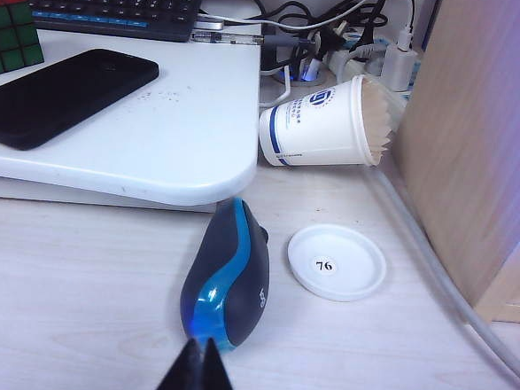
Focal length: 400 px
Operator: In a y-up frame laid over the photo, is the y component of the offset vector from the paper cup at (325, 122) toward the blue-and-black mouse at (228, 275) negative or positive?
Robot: negative
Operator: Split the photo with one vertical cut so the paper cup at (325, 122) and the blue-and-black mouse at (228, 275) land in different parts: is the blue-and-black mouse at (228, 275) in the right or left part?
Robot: left
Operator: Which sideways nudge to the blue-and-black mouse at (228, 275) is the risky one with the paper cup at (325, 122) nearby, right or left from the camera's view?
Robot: right
